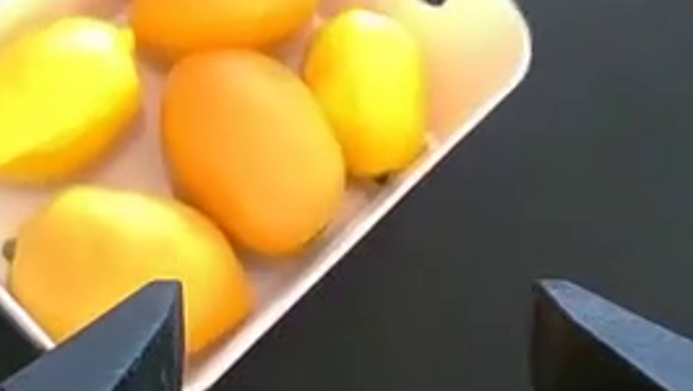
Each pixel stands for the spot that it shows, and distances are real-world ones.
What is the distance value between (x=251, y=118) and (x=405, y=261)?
9.8 cm

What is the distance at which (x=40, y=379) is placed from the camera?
7.6 cm

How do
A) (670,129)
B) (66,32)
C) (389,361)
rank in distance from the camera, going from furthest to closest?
(670,129), (389,361), (66,32)

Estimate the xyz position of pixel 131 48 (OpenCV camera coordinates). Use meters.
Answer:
(-0.077, -0.052, 0.296)

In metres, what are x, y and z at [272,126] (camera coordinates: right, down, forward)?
(-0.026, -0.024, 0.287)

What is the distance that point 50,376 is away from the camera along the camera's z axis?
0.077 meters

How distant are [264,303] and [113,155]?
3.04 inches

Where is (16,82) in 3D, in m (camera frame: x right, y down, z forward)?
(-0.109, -0.037, 0.272)

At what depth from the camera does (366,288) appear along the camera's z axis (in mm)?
336

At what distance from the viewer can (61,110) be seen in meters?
0.273

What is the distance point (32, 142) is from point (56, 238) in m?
0.037

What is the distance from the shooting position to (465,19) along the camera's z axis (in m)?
0.315

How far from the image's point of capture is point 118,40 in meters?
0.290

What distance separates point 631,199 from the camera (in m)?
0.395

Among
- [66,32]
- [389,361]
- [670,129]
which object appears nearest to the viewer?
[66,32]

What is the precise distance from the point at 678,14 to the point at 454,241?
196 millimetres

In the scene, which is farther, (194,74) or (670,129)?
(670,129)

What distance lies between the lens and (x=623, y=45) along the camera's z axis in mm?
430

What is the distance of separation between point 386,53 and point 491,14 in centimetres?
4.0

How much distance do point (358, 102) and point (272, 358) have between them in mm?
100

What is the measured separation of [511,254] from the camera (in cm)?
36.4

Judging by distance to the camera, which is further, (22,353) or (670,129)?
(670,129)
